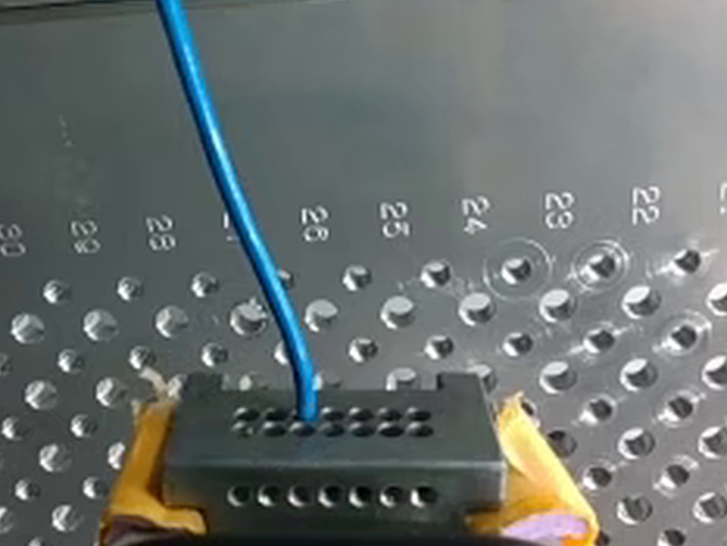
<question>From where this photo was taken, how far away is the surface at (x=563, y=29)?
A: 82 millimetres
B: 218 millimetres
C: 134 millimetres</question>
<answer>B</answer>
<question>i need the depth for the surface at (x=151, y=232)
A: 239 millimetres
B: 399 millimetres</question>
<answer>A</answer>
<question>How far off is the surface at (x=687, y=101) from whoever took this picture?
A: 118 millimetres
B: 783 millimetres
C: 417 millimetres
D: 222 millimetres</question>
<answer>D</answer>
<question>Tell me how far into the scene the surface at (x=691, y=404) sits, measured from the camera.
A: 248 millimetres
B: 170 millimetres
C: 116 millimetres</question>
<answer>A</answer>
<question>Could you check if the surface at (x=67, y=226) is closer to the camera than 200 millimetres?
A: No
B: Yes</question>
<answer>A</answer>
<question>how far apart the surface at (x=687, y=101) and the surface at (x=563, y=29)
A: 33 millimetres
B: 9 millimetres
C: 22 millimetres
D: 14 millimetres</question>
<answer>A</answer>
